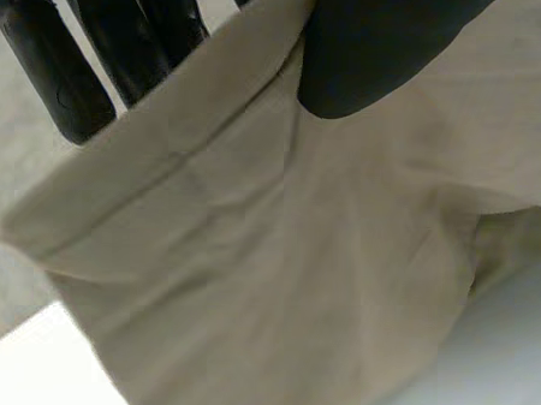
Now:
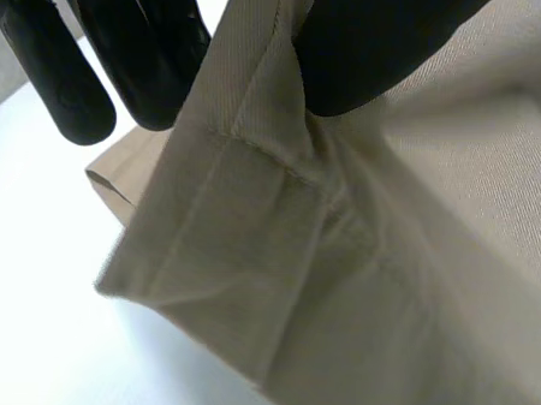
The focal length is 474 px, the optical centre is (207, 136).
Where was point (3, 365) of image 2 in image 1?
out of view
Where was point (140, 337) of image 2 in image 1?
out of view
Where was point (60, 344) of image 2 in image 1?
out of view
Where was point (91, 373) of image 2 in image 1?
out of view
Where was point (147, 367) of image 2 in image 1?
out of view
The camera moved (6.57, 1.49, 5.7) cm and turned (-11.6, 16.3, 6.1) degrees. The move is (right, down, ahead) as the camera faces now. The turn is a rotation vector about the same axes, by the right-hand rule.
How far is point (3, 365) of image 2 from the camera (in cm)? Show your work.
In image 1: out of view, so can't triangulate
Depth by eye ~ 33.5 cm
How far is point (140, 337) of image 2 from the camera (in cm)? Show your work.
In image 1: out of view, so can't triangulate
Depth by eye ~ 29.8 cm
